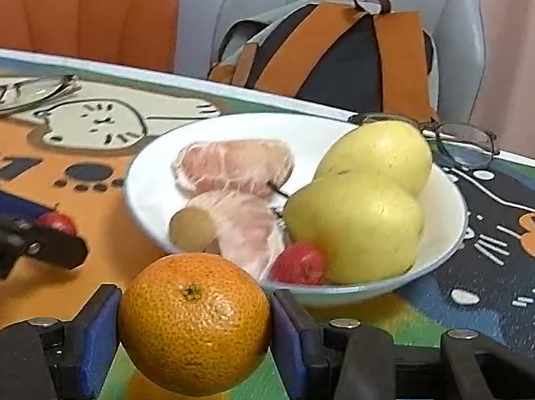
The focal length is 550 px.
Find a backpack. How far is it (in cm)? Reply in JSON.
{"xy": [350, 56], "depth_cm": 76.0}
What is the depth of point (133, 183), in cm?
31.5
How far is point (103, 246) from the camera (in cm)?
32.2
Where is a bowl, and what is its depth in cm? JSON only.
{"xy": [439, 204], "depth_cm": 30.8}
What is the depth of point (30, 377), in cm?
7.9
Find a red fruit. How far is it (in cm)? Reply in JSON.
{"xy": [301, 264], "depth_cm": 25.1}
